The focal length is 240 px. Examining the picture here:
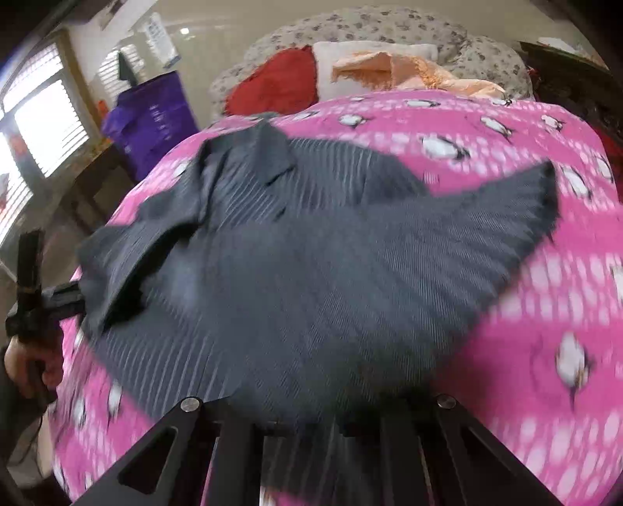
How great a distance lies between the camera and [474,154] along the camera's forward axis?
0.18m

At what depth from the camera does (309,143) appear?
22.8 centimetres

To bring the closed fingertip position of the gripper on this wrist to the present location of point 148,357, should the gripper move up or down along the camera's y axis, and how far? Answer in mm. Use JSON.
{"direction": "down", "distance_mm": 33}

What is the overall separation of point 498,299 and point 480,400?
6.8 cm

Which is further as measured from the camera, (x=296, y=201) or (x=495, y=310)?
(x=296, y=201)

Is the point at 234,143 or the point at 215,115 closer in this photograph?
the point at 234,143

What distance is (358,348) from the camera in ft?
0.37

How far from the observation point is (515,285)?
124mm

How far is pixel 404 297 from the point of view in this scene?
0.12m

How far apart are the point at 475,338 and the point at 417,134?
0.696 feet

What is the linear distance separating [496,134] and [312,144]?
8.75 inches

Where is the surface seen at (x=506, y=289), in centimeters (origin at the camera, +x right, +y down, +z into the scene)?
(13.3, 1.0, 12.5)

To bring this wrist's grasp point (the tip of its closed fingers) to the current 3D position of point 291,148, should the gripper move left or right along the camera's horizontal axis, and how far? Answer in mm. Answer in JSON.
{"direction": "left", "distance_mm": 25}

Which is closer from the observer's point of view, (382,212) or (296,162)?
(382,212)

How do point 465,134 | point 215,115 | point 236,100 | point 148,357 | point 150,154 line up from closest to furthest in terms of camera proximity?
1. point 148,357
2. point 465,134
3. point 150,154
4. point 236,100
5. point 215,115

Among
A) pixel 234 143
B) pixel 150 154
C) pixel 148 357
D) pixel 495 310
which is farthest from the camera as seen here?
pixel 150 154

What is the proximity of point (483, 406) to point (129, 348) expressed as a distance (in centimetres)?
28.2

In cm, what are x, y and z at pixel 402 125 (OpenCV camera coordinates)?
(10.3, -17.3, 22.7)

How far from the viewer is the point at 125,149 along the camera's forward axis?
509mm

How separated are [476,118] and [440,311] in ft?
0.91

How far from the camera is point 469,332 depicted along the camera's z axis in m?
0.12

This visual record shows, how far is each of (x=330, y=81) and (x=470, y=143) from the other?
581 millimetres

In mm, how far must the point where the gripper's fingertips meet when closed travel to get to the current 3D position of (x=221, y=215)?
167

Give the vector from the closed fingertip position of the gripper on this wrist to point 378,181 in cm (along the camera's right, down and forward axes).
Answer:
(4.8, -10.7, 3.8)

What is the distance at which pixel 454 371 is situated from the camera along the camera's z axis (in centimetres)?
11.7

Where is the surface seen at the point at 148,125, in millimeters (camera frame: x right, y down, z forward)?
(-504, -457, 497)

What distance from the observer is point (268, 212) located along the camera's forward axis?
209mm
